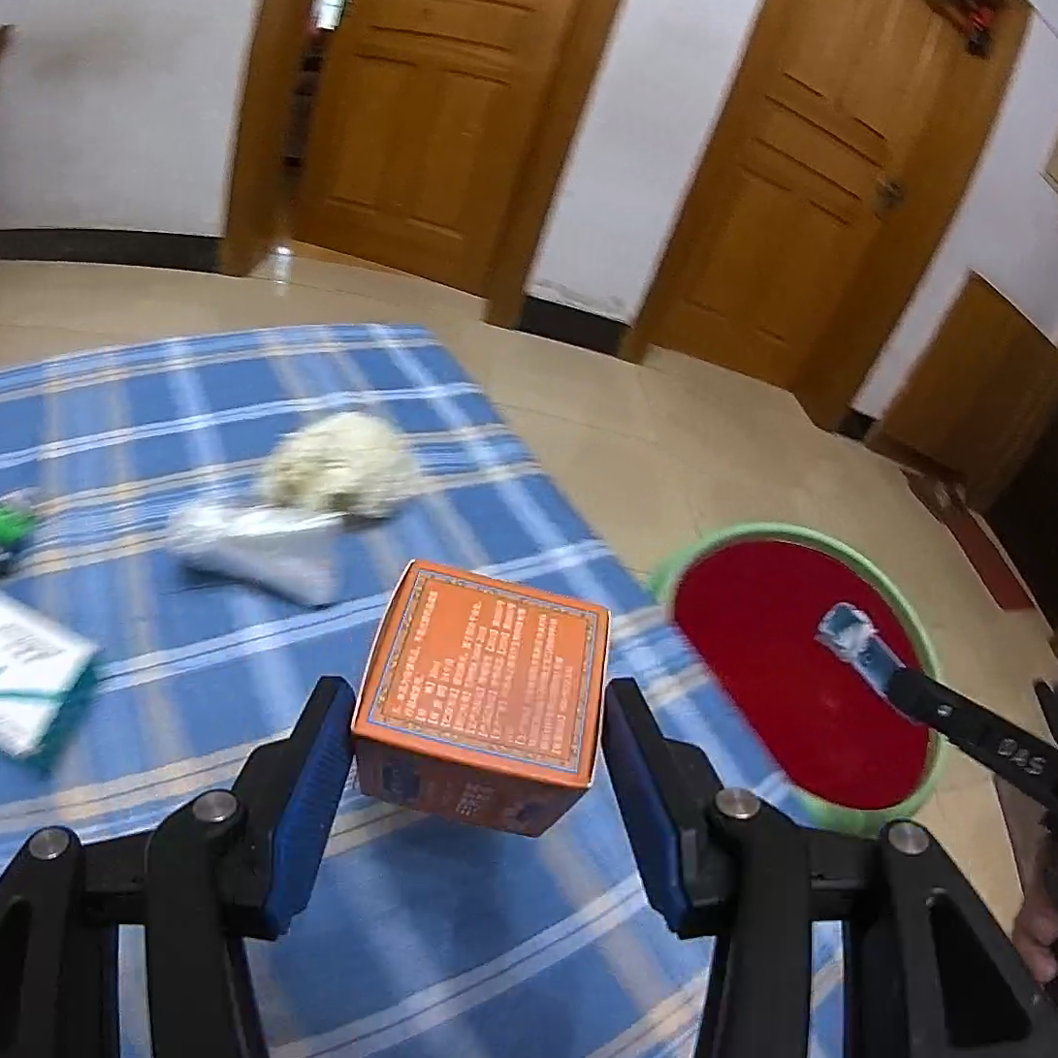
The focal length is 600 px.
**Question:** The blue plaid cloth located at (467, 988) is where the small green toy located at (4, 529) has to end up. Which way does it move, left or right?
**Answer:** right

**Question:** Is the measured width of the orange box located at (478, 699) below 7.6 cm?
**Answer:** yes

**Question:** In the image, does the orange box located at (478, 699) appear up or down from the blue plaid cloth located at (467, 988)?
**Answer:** up

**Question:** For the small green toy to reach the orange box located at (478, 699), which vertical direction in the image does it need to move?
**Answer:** down

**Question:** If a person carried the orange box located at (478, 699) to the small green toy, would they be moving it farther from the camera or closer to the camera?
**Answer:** farther

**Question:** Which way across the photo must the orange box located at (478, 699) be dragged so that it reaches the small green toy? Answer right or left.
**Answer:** left

